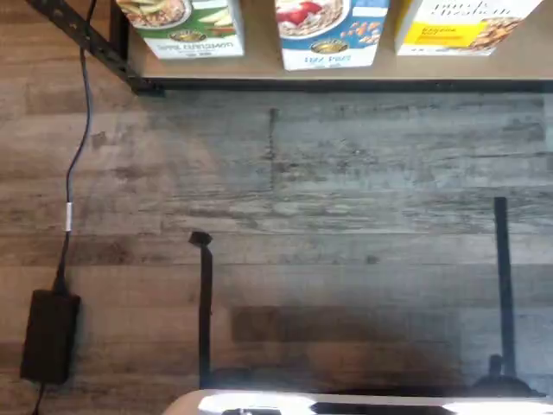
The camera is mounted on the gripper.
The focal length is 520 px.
Q: Width of the power adapter at (54,310) please. (in mm)
A: About 73 mm.
Q: I'd like the real length of the power adapter at (54,310), please. (in mm)
A: About 143 mm.
